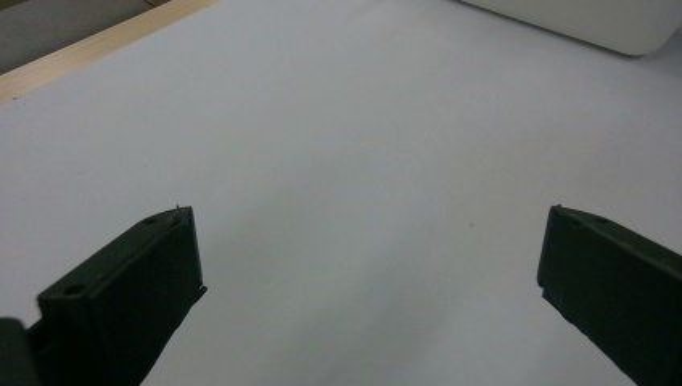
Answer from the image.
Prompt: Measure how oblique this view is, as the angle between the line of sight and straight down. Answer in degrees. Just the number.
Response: 36

